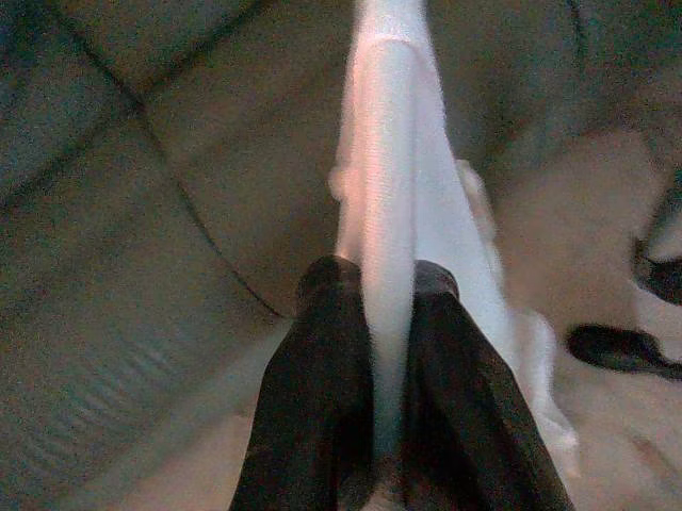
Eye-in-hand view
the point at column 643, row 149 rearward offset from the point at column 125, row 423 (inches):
14.8
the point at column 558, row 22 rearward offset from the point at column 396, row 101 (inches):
17.8
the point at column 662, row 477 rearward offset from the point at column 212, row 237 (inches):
3.3
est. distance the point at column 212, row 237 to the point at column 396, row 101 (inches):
18.1
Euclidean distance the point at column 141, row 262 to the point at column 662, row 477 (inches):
29.5
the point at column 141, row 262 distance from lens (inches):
20.2
